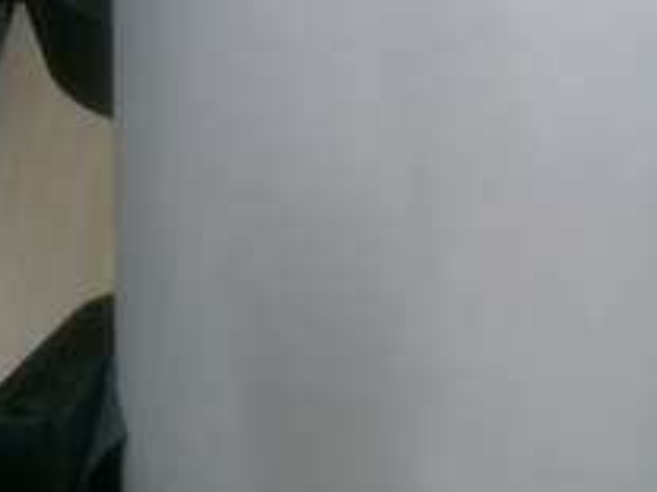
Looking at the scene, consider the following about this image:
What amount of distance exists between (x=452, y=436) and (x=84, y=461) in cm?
3.6

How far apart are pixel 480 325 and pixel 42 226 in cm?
20.1

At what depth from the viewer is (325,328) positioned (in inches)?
2.19

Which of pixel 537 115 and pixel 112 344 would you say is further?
pixel 112 344

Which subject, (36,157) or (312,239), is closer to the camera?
(312,239)

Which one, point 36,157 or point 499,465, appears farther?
point 36,157

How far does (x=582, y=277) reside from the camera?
0.055m

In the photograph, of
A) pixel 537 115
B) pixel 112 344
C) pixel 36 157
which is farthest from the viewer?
pixel 36 157

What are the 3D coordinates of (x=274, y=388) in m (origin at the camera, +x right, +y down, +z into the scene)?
(-0.004, 0.012, 0.057)

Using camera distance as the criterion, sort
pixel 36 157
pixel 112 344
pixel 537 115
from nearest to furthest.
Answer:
pixel 537 115, pixel 112 344, pixel 36 157

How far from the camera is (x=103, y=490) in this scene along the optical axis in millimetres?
68

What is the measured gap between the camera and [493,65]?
2.09 inches

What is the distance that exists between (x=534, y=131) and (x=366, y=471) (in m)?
0.031

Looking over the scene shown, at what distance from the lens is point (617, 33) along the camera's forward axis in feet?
0.178

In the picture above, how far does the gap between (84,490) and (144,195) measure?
1.13 inches

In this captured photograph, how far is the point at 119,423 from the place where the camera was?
0.228 ft

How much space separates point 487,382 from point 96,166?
21.1 cm

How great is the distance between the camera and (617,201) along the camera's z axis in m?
0.056

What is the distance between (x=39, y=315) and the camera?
209mm

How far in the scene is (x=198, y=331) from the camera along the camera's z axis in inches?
2.38

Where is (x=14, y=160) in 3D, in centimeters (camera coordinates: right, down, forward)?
(-10.7, -2.9, 23.9)

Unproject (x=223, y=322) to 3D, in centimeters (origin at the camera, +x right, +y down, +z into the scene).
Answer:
(-0.9, 0.7, 5.9)
